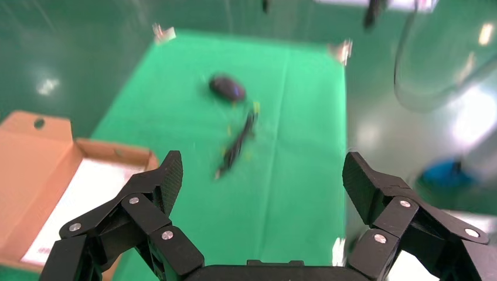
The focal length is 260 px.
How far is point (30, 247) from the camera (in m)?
0.455
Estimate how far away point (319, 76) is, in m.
0.680
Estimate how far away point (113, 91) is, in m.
0.662
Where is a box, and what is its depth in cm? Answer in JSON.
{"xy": [48, 161], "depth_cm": 50.7}
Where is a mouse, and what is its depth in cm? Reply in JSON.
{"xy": [223, 85], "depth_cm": 63.1}
